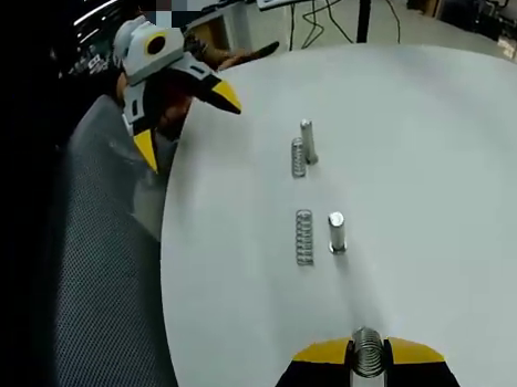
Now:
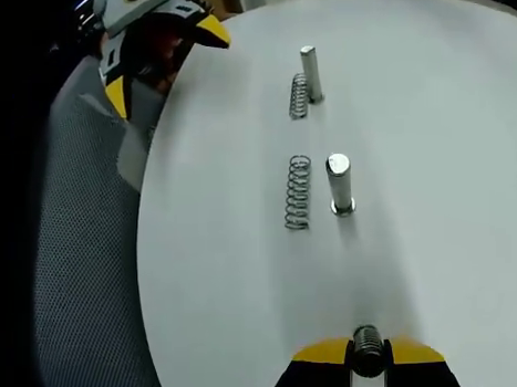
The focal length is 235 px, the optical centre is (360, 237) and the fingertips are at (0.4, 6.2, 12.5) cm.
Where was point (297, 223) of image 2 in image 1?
[305, 260]
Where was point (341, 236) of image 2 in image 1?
[338, 269]
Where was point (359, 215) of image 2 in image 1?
[350, 253]
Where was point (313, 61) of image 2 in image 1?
[310, 132]
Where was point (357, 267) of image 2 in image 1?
[350, 291]
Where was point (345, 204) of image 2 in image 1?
[340, 244]
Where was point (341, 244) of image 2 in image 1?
[338, 276]
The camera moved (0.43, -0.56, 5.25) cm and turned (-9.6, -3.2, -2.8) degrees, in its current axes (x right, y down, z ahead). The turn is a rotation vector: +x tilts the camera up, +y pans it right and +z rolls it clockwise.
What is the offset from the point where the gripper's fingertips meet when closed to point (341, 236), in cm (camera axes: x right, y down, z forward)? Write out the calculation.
In image 1: (338, 269)
Lens distortion: small
Corrected for the turn = (338, 269) rotated by (9.6, 3.2, 2.8) degrees = (351, 229)
Parallax in x = 351 - 341 = 10 px
Pixels from centre = 351 - 360 = -9 px
Depth = (focal length * move right - pixels from centre * move ahead) / parallax = (235 * 0.43 - (-9) * 5.25) / 10 = (101.05 - (-47.25)) / 10 = 148.3 / 10 = 14.8 cm
Right of the camera = (x - centre x) * depth / focal length = (341 - 360) * 14.8 / 235 = -1.2 cm
Down from the camera = (y - centre y) * depth / focal length = (236 - 237) * 14.8 / 235 = -0.1 cm
From the fingertips = (right, down, depth) - fingertips = (-1.2, -0.1, 14.8) - (0.4, 6.2, 12.5) = (-1.6, -6.3, 2.3) cm
Would the fingertips close on that exact spot? no
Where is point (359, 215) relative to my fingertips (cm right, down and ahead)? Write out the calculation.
In image 1: (350, 253)
Lens distortion: small
Corrected for the turn = (350, 253) rotated by (9.6, 3.2, 2.8) degrees = (363, 213)
Parallax in x = 363 - 359 = 4 px, too small to triangulate
Depth by eye: about 16.0 cm
Right of the camera = (x - centre x) * depth / focal length = (359 - 360) * 16.0 / 235 = -0.1 cm
Down from the camera = (y - centre y) * depth / focal length = (215 - 237) * 16.0 / 235 = -1.5 cm
From the fingertips = (right, down, depth) - fingertips = (-0.1, -1.5, 16.0) - (0.4, 6.2, 12.5) = (-0.5, -7.7, 3.5) cm
Would the fingertips close on that exact spot? no
